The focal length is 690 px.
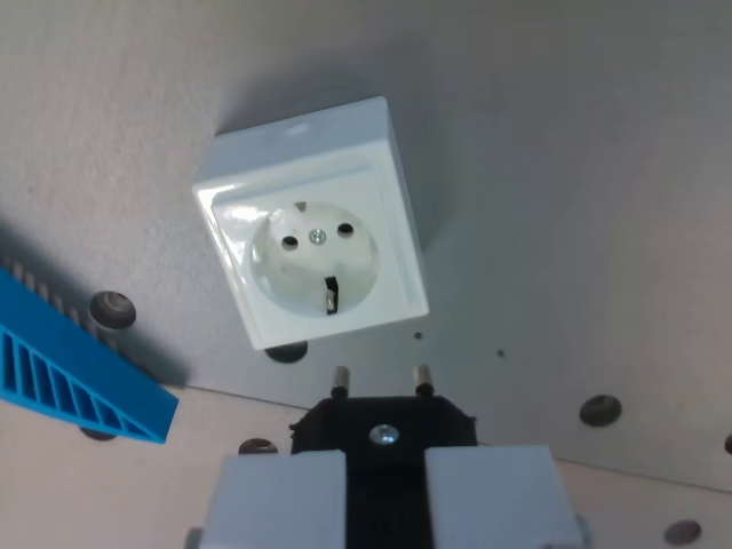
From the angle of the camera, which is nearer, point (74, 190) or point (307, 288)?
point (307, 288)

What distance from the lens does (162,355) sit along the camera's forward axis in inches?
11.48

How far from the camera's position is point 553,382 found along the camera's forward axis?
11.71 inches

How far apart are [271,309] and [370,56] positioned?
89 millimetres

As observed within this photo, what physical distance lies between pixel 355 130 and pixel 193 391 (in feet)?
0.479

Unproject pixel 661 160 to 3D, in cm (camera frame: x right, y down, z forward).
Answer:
(10.7, -4.8, 24.8)

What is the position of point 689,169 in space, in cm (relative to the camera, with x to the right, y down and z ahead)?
(11.7, -4.5, 25.0)

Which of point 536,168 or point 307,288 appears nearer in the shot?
point 307,288

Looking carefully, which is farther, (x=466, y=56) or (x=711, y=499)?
(x=711, y=499)

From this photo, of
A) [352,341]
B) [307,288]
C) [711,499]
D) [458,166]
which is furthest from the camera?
[711,499]

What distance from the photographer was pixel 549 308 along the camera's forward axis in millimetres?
279

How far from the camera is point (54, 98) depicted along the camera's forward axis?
0.239 meters

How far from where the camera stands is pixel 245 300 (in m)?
0.221

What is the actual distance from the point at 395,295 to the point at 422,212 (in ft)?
0.171

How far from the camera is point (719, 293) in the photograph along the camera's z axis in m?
0.275

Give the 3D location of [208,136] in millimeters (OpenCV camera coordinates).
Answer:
(-53, -55, 244)

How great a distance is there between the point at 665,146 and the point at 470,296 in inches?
3.47

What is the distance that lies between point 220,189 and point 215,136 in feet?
0.165

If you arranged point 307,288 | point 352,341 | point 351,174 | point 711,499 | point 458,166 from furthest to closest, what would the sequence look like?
point 711,499
point 352,341
point 458,166
point 307,288
point 351,174

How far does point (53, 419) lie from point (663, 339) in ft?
0.863

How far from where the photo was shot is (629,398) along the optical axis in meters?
0.302

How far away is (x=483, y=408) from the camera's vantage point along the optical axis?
30.5 cm

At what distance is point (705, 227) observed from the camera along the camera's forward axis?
0.856 ft
